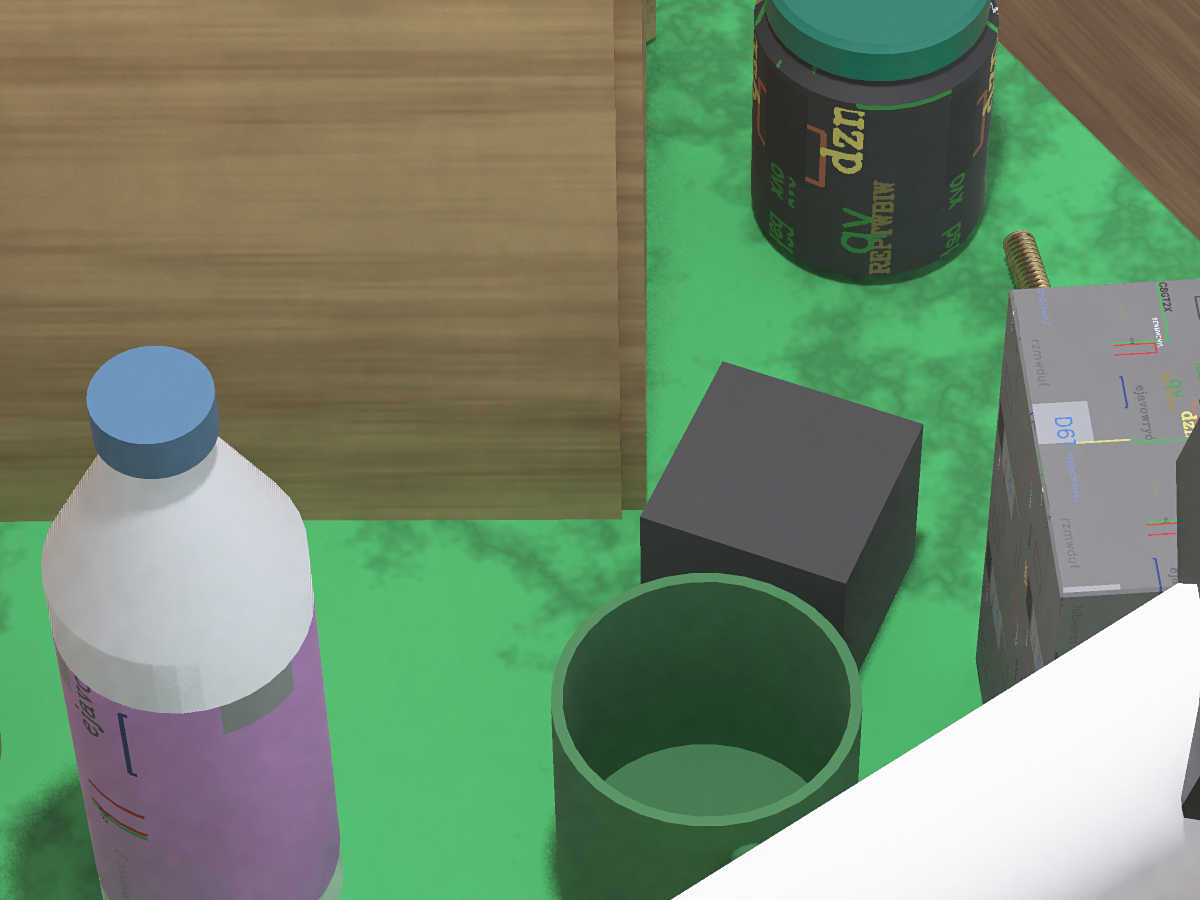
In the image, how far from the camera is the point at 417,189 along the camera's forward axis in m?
1.130

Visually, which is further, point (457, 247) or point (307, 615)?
point (457, 247)

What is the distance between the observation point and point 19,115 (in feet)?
3.639

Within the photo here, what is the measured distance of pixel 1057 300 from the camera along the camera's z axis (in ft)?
3.541

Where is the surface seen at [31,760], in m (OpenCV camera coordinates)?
(-0.157, 0.086, 1.189)

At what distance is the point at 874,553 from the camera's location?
117.3 cm

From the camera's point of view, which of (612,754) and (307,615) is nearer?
(307,615)

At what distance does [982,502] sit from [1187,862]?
24.88 inches

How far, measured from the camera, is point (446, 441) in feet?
3.976

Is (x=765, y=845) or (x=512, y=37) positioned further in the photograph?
(x=512, y=37)

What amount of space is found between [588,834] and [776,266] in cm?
25.3

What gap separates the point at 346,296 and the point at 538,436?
79 mm

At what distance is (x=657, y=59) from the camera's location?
1355mm

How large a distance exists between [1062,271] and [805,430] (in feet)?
0.490

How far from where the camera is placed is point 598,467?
4.004ft

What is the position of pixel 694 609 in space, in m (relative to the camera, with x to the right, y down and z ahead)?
(0.025, 0.042, 1.136)

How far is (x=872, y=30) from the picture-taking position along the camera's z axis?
122.2 cm
